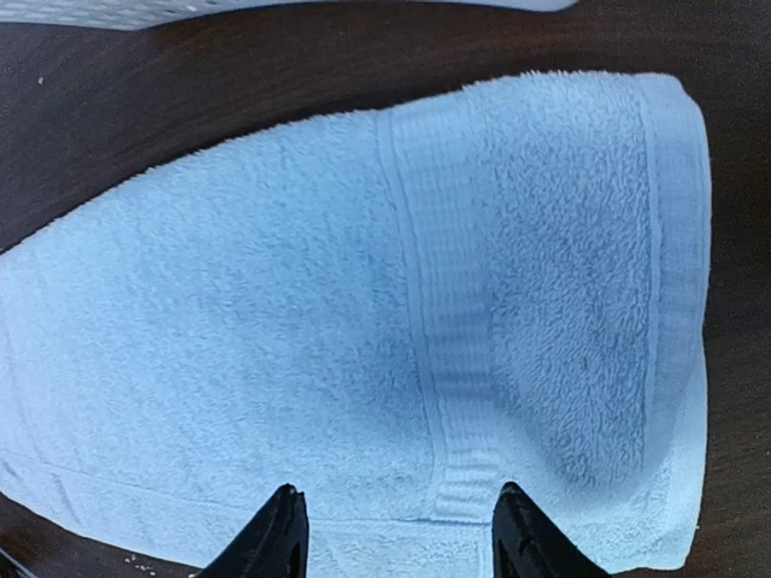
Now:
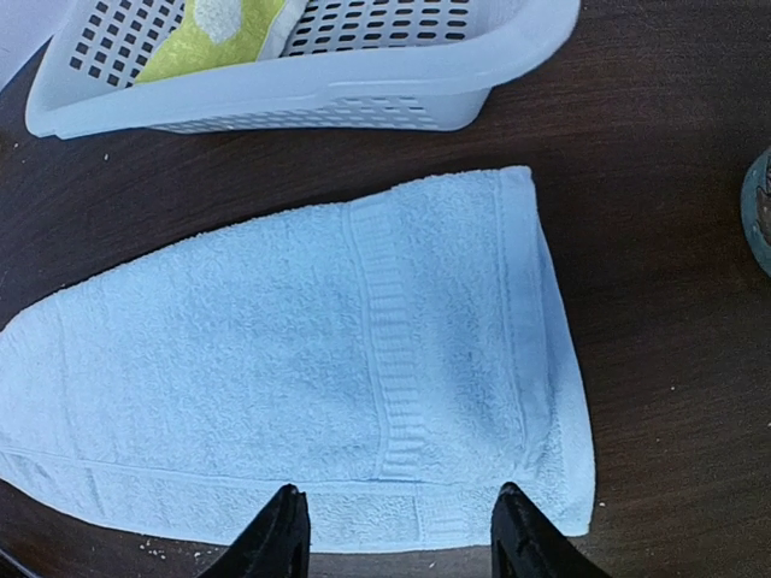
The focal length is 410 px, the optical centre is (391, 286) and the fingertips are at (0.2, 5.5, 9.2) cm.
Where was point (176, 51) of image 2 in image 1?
out of view
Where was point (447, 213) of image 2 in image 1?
[561, 135]
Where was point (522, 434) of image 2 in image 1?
[643, 468]
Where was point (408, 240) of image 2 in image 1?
[495, 174]
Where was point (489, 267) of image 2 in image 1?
[632, 230]
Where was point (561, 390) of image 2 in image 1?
[688, 403]
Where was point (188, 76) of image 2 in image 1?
out of view
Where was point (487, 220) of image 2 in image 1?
[632, 153]
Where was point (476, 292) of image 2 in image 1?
[603, 265]
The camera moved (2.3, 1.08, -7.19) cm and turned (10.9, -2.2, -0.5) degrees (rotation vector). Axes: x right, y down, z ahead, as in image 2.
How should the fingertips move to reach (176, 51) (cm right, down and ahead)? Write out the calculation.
In image 1: out of view, so can't triangulate
Estimated depth ≈ 16.3 cm
Right of the camera ≈ -10.9 cm
Down from the camera ≈ -11.9 cm
From the fingertips = (right, down, depth) - fingertips = (-10.9, -11.9, 16.3) - (0.2, 5.5, 9.2) = (-11.1, -17.4, 7.1) cm
Between the fingers? no
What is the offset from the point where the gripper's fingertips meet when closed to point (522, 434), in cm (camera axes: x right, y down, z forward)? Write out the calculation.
In image 1: (643, 468)
Lens distortion: too large to triangulate
Estimated depth ≈ 15.9 cm
Right of the camera ≈ 5.5 cm
Down from the camera ≈ 6.2 cm
From the fingertips = (right, down, depth) - fingertips = (5.5, 6.2, 15.9) - (0.2, 5.5, 9.2) = (5.3, 0.7, 6.7) cm
Between the fingers? no
